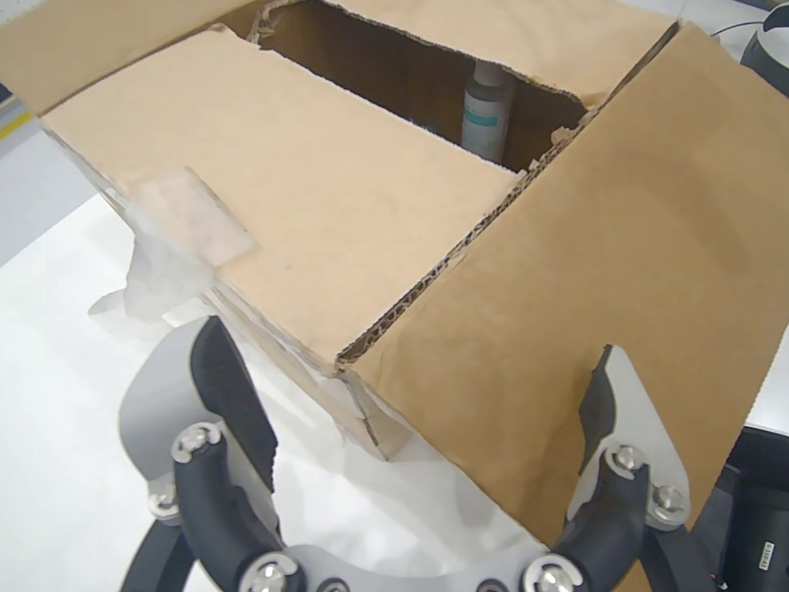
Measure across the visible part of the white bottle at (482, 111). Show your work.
True span: about 3.8 cm
Edges: (463, 108), (509, 116)
Apparent span = sqrt((509 - 463)^2 + (116 - 108)^2) = 47 px
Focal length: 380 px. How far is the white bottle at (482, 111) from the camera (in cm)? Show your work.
Distance from the camera = focal length * true span / apparent span = 380 * 3.8 / 47 = 30.7 cm
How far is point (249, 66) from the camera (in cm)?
20.5
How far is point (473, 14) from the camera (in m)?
0.238
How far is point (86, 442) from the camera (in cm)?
27.0
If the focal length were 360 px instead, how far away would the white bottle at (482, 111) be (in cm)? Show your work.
Distance from the camera = focal length * true span / apparent span = 360 * 3.8 / 47 = 29.1 cm
